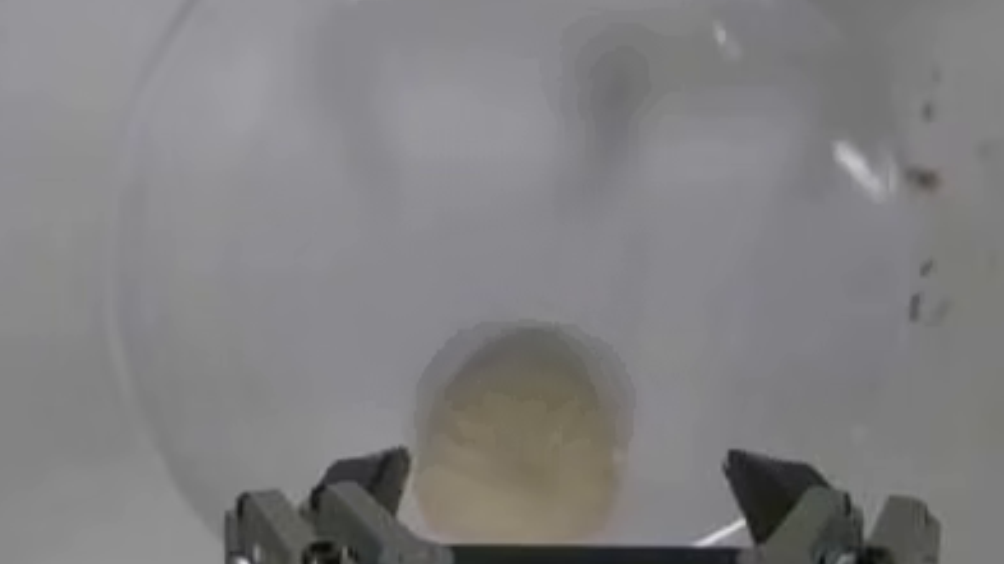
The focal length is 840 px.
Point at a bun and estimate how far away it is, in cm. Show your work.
Position in the image: (568, 481)
Opposite edges: (422, 437), (616, 437)
Size in the image = 616 - 422 = 194 px
Real size ≈ 8.2 cm
Distance = focal length × real size / size in the image = 840 × 8.2 / 194 = 35.5 cm
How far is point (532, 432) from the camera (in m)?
0.349
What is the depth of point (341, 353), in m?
0.350
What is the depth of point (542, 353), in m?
0.356
